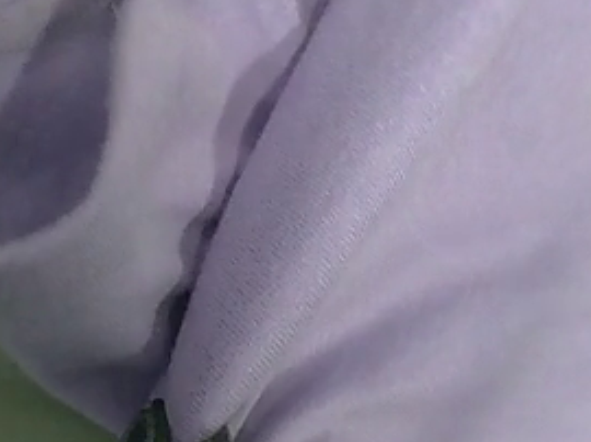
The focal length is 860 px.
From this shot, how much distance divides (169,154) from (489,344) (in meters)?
0.085

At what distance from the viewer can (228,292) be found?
0.469ft

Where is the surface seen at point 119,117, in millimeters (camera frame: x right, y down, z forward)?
(-28, -16, 139)

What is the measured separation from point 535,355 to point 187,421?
9.5 centimetres

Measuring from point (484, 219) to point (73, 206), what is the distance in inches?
3.51

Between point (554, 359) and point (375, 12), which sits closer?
point (375, 12)

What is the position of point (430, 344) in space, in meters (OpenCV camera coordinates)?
(0.028, 0.026, 0.178)

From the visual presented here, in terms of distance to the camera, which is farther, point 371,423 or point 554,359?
point 554,359

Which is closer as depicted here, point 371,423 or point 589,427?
point 371,423

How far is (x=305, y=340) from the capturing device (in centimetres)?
16.1

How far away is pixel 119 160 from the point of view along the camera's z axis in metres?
0.138

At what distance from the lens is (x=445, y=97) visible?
0.153m

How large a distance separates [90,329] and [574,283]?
116 millimetres

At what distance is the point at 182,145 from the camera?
5.91 inches

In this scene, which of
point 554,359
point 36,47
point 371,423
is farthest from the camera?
point 554,359

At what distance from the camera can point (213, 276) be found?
0.146m

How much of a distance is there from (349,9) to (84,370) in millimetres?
79

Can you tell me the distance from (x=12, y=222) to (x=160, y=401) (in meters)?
0.039

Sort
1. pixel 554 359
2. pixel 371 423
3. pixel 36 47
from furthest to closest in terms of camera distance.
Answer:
1. pixel 554 359
2. pixel 371 423
3. pixel 36 47

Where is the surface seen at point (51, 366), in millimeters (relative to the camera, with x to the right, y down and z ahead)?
(-42, 25, 143)

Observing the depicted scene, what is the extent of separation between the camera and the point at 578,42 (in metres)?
0.196

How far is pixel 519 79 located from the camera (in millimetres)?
187

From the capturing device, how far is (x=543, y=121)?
0.632 ft
